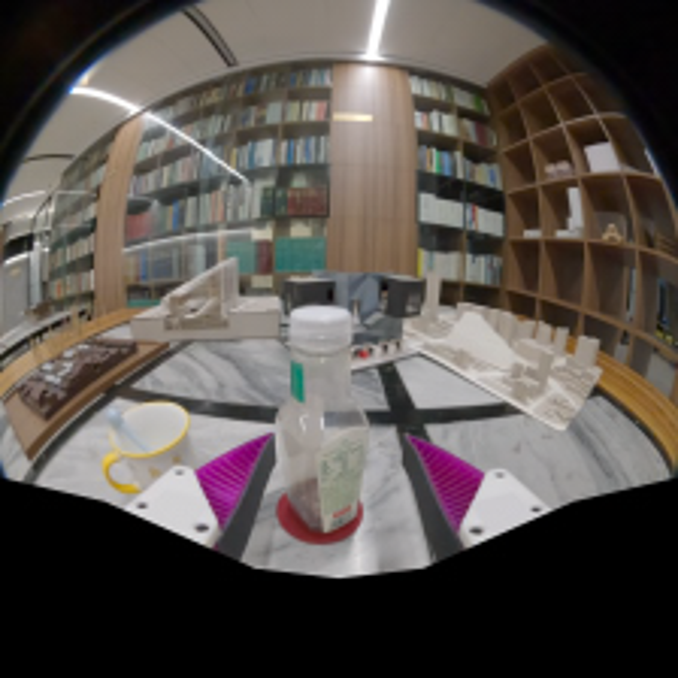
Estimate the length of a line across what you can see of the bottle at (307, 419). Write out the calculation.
Physical span ≈ 6.2 cm
Edge pixels: (276, 419), (364, 419)
Span in the image = 364 - 276 = 88 px
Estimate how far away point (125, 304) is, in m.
2.211
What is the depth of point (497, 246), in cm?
220.4
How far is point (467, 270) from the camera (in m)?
2.180
